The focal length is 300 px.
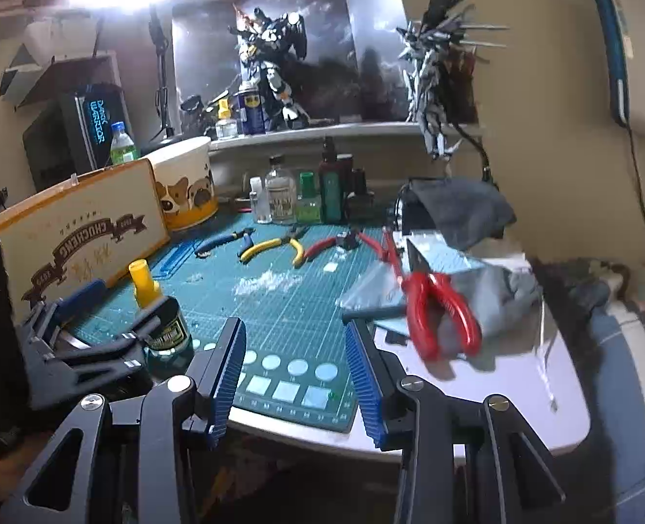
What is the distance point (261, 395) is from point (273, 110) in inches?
20.48

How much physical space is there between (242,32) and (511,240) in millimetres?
628

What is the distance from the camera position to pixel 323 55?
53.9 centimetres

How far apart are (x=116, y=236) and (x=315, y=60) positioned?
0.53m

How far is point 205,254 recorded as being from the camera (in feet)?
1.35

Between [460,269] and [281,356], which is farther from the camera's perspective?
[460,269]

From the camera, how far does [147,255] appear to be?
0.43 meters

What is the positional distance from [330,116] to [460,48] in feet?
1.05

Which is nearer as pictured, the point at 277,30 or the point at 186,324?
the point at 186,324

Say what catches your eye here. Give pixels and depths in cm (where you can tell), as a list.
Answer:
- dark box (417, 210): 37.7 cm
- bottle (171, 336)

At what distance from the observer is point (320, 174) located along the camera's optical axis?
0.43 metres

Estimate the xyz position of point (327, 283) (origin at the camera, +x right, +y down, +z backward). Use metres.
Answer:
(0.005, 0.023, -0.322)

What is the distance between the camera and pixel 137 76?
0.64 m

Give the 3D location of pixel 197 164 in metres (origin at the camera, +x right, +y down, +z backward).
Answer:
(-0.221, -0.174, -0.483)

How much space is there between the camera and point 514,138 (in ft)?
1.68

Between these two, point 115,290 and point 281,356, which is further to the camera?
point 115,290

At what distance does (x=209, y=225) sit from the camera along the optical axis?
0.52 m

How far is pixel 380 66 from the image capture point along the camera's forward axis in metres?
0.49
